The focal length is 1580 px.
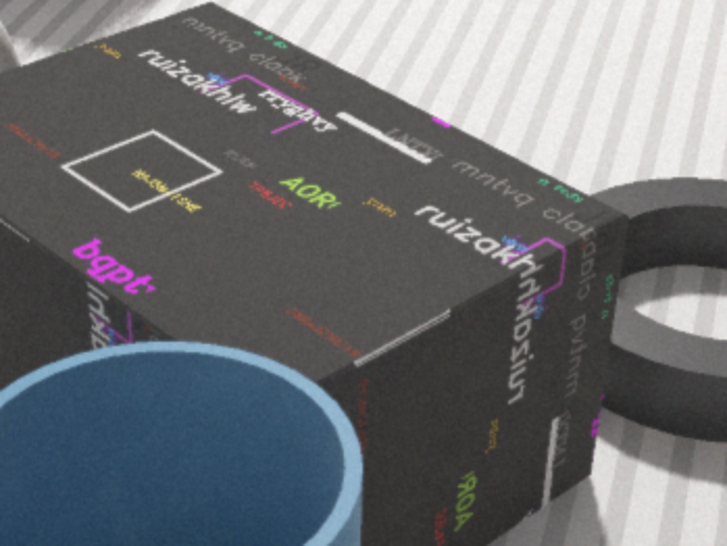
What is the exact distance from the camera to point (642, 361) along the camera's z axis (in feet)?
1.484

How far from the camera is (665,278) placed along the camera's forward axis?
0.529 metres

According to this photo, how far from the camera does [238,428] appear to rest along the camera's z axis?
0.308 m

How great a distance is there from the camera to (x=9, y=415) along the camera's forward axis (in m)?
0.289

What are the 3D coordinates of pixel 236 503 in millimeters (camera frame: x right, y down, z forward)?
(-26, 47, 320)

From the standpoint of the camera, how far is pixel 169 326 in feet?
1.151

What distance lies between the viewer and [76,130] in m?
0.423

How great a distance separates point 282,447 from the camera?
30.4 centimetres

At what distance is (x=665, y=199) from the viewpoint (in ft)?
1.721

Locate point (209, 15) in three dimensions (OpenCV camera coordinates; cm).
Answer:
(-4.7, -7.8, 48.4)

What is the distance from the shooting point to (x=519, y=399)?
397mm

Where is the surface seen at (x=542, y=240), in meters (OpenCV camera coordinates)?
(0.044, -0.008, 0.384)
